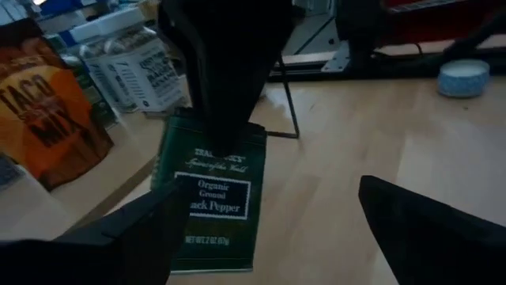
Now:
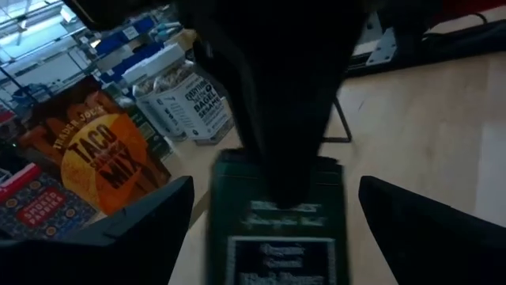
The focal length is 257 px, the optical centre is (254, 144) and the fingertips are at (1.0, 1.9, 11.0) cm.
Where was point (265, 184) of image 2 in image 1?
[206, 136]
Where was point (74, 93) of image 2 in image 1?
[8, 34]
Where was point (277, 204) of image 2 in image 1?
[213, 153]
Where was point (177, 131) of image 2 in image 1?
[126, 102]
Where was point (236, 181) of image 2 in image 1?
[184, 132]
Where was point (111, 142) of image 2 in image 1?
[47, 97]
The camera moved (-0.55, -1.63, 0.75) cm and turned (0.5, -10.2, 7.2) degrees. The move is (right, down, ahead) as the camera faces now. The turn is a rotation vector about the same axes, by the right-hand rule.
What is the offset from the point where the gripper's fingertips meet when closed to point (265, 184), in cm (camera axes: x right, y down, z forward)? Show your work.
Match in image 1: (206, 136)
Lens distortion: small
Corrected for the turn = (206, 136) rotated by (-0.5, 10.2, -7.2) degrees = (252, 141)
Parallax in y = 141 - 184 = -43 px
Pixels from centre = 141 - 144 = -3 px
Depth = (focal length · move down - pixels from centre · move ahead) / parallax = (257 · (-1.63) - (-3) · 0.75) / (-43) = (-418.91 - (-2.25)) / (-43) = -416.66 / (-43) = 9.7 cm
Right of the camera = (x - centre x) · depth / focal length = (265 - 254) · 9.7 / 257 = 0.4 cm
Down from the camera = (y - centre y) · depth / focal length = (184 - 144) · 9.7 / 257 = 1.5 cm
From the fingertips = (right, down, depth) - fingertips = (0.4, 1.5, 9.7) - (1.0, 1.9, 11.0) = (-0.6, -0.4, -1.3) cm
Between the fingers? yes
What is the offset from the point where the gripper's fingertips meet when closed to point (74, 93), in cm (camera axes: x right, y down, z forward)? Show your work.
Match in image 1: (8, 34)
Lens distortion: small
Corrected for the turn = (8, 34) rotated by (-0.5, 10.2, -7.2) degrees = (75, 76)
Parallax in y = 76 - 93 = -17 px
Pixels from centre = 76 - 144 = -68 px
Depth = (focal length · move down - pixels from centre · move ahead) / parallax = (257 · (-1.63) - (-68) · 0.75) / (-17) = (-418.91 - (-51)) / (-17) = -367.91 / (-17) = 21.6 cm
Right of the camera ≈ -15.3 cm
Down from the camera ≈ -4.4 cm
From the fingertips = (right, down, depth) - fingertips = (-15.3, -4.4, 21.6) - (1.0, 1.9, 11.0) = (-16.3, -6.3, 10.6) cm
Between the fingers? no
